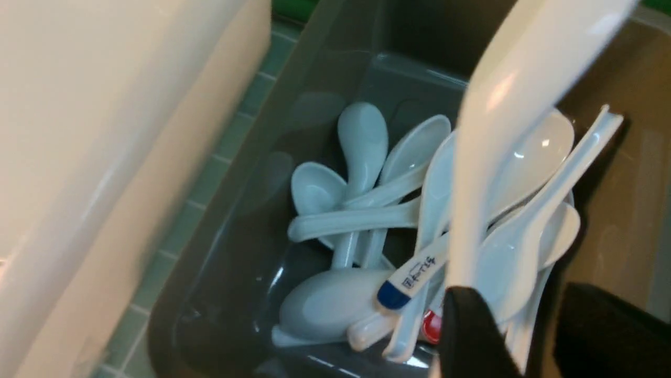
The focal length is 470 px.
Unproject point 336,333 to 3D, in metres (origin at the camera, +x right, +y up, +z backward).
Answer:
(-0.006, -0.082, -0.288)

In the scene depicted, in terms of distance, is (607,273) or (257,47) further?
(257,47)

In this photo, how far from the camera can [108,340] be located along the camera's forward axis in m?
0.30

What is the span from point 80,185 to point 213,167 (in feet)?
0.47

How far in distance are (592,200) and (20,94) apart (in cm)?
41.3

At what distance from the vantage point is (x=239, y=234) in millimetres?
258

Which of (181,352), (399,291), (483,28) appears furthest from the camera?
(483,28)

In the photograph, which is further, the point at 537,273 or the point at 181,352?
the point at 537,273

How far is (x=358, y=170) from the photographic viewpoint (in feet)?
1.06

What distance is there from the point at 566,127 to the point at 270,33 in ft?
0.75

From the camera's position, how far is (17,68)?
362 mm

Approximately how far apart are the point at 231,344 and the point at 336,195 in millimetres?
114

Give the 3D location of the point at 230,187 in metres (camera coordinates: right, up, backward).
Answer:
(-0.059, 0.005, -0.244)

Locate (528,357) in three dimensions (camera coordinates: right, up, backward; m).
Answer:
(0.112, -0.098, -0.293)

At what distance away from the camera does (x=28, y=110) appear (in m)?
0.35

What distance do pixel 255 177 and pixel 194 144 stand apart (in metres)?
0.07

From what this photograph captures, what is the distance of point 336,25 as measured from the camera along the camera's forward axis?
302 millimetres

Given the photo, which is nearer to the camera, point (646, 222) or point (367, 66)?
point (646, 222)

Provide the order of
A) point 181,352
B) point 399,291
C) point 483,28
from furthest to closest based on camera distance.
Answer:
1. point 483,28
2. point 399,291
3. point 181,352

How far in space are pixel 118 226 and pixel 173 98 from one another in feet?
0.24

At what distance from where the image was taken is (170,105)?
0.24 m

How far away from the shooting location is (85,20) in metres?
0.37

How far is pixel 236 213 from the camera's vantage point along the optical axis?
0.25 metres
